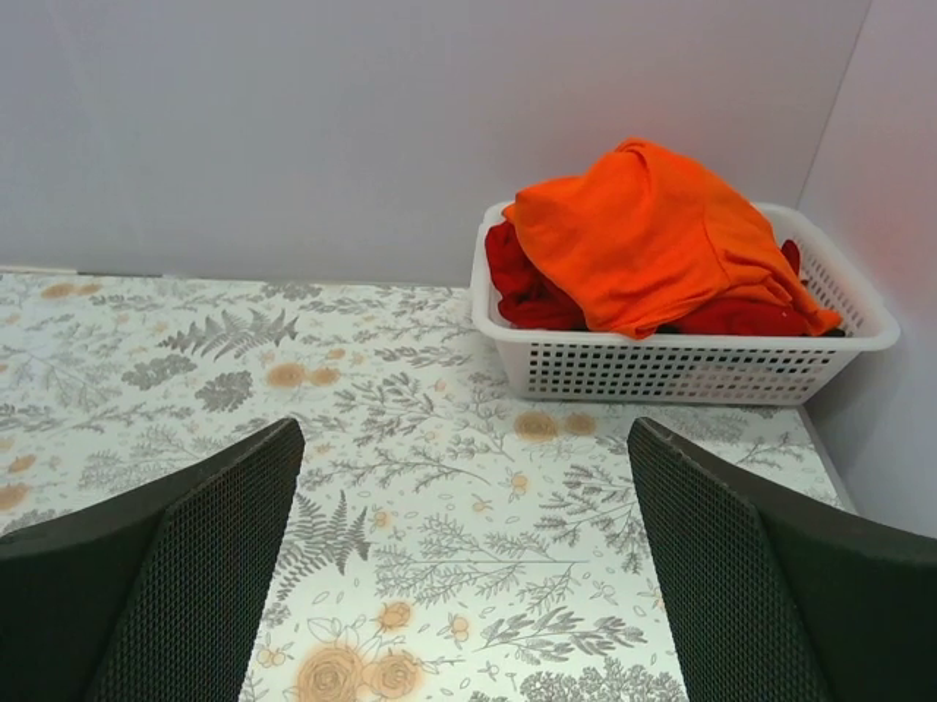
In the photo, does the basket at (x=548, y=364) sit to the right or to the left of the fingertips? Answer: Right.
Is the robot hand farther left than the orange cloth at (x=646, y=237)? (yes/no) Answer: Yes.
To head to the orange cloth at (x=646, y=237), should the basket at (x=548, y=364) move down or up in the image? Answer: Up.
